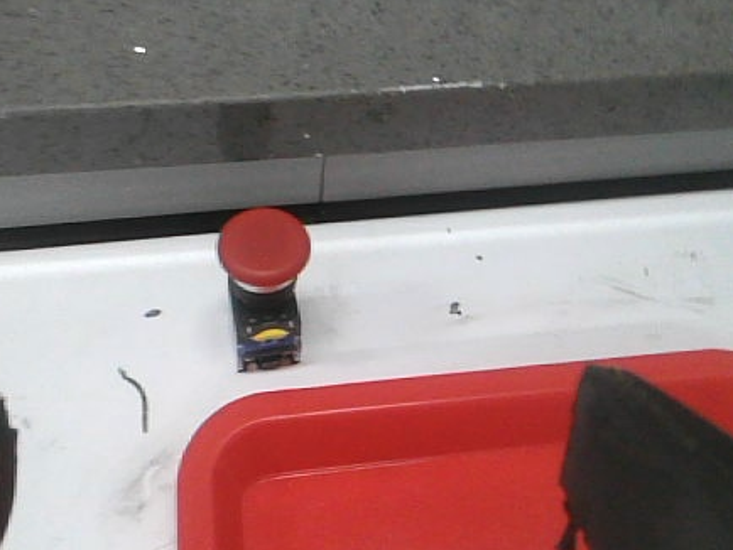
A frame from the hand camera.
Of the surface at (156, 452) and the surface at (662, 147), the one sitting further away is the surface at (662, 147).
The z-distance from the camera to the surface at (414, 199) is four hundred sixty-one millimetres.
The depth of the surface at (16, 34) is three hundred seventy-three millimetres.
